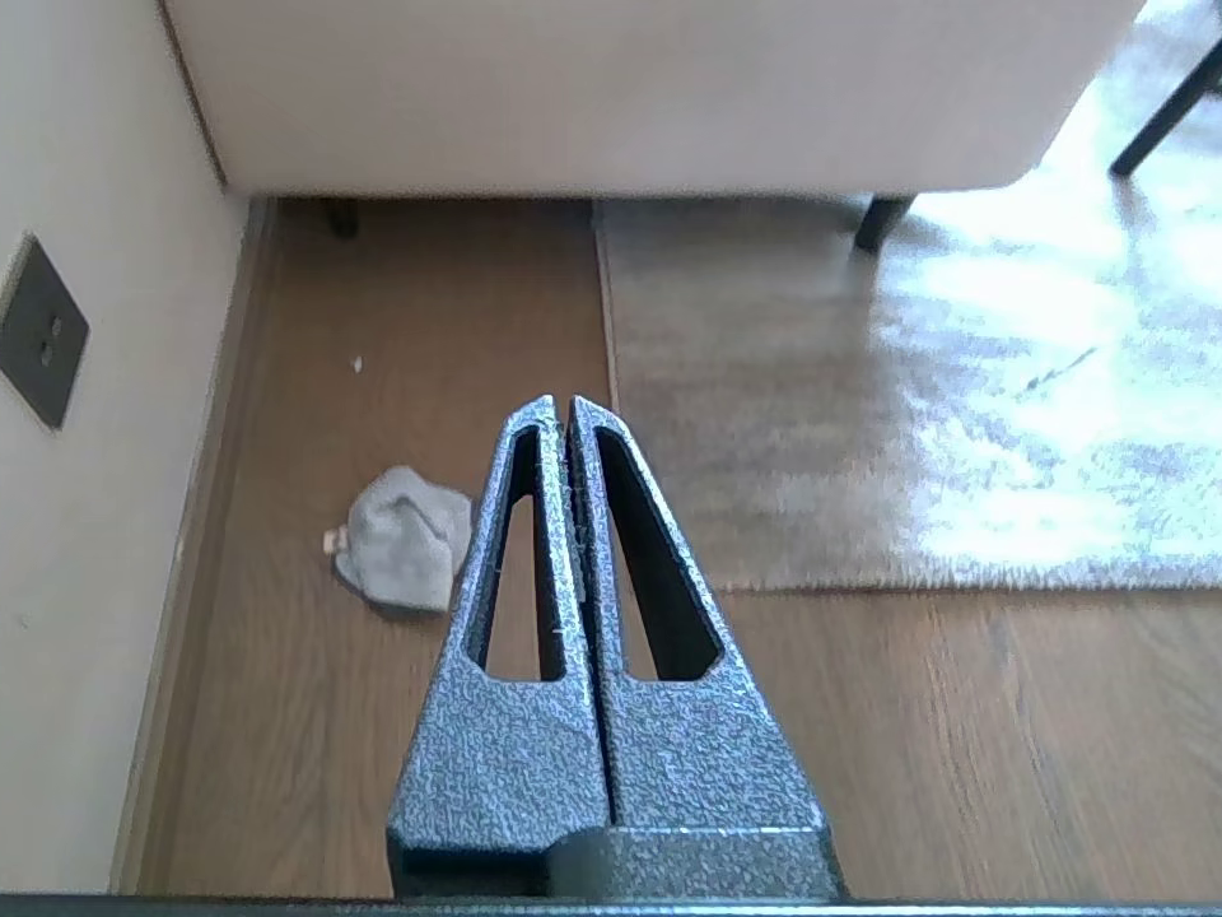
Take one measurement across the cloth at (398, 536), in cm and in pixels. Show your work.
Real span ≈ 12.5 cm
Edges: (375, 603), (420, 474)
Span in the image = √((420 - 375)² + (603 - 474)²) = 137 px
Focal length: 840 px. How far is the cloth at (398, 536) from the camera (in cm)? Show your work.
Depth = focal length · real span / span in the image = 840 · 12.5 / 137 = 76.6 cm
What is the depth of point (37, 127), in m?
0.49
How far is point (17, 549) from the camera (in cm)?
46.9
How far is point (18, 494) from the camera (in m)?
0.47
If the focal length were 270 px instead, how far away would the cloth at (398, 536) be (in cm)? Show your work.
Depth = focal length · real span / span in the image = 270 · 12.5 / 137 = 24.6 cm
